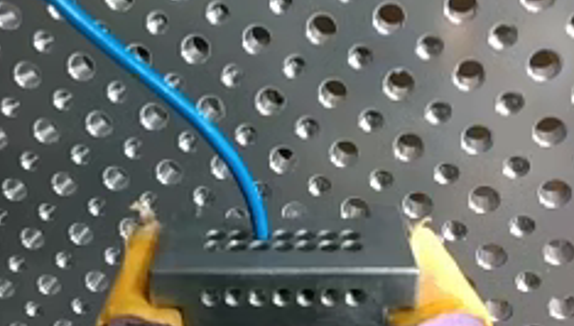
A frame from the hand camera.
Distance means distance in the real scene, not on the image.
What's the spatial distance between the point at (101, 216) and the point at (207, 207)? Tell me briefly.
I'd say 4.0 cm.
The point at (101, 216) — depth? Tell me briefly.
Roughly 26.0 cm from the viewpoint.
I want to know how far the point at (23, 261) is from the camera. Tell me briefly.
That's 28.0 cm.
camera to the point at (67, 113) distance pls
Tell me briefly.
About 24.6 cm from the camera.
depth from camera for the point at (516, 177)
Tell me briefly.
I'd estimate 22.4 cm.
